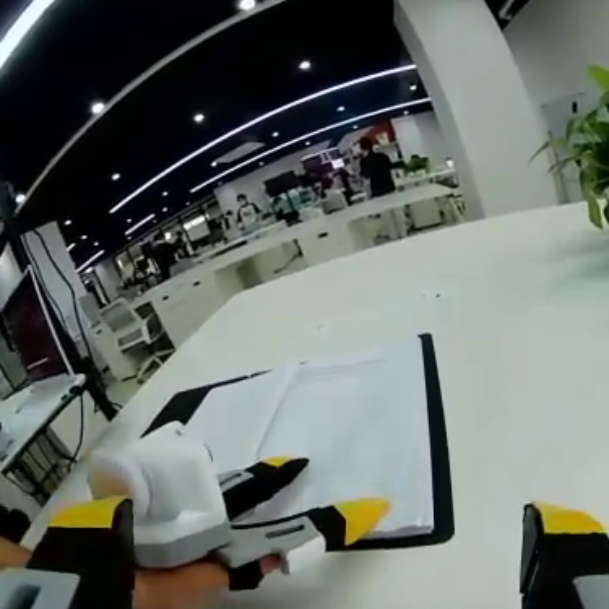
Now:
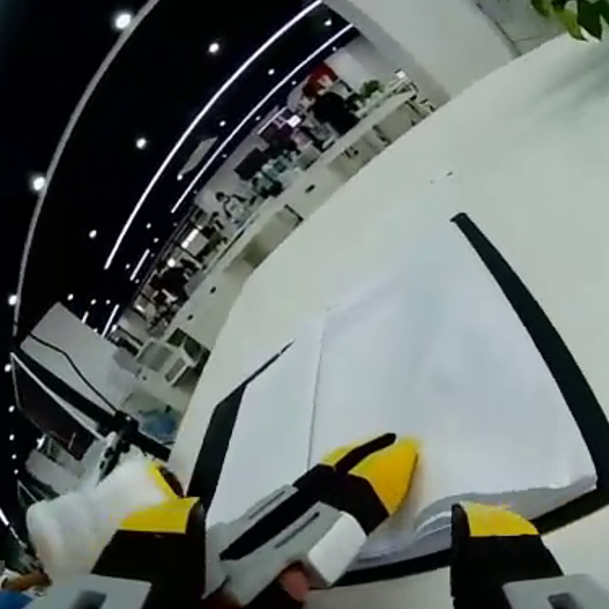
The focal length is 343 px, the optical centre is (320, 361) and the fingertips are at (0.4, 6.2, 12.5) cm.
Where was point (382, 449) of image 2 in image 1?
[303, 467]
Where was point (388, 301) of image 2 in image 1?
[348, 377]
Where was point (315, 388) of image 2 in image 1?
[273, 417]
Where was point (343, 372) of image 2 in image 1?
[296, 414]
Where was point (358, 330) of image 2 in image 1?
[317, 388]
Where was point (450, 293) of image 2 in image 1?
[394, 393]
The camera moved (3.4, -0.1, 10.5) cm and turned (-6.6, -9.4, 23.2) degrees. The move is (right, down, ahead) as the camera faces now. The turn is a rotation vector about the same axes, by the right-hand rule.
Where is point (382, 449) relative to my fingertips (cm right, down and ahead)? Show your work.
Match in image 1: (303, 467)
Lens distortion: too large to triangulate
Depth by eye: about 20.1 cm
Right of the camera: about 3.7 cm
Down from the camera: about 5.3 cm
From the fingertips = (right, down, depth) - fingertips = (3.7, 5.3, 20.1) - (0.4, 6.2, 12.5) = (3.3, -0.9, 7.6) cm
Between the fingers? no
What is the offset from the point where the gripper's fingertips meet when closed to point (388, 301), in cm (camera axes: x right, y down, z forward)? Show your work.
Match in image 1: (348, 377)
Lens distortion: too large to triangulate
Depth by eye: about 31.7 cm
Right of the camera: about 6.4 cm
Down from the camera: about -5.7 cm
From the fingertips = (right, down, depth) - fingertips = (6.4, -5.7, 31.7) - (0.4, 6.2, 12.5) = (6.0, -11.9, 19.2) cm
Between the fingers? no
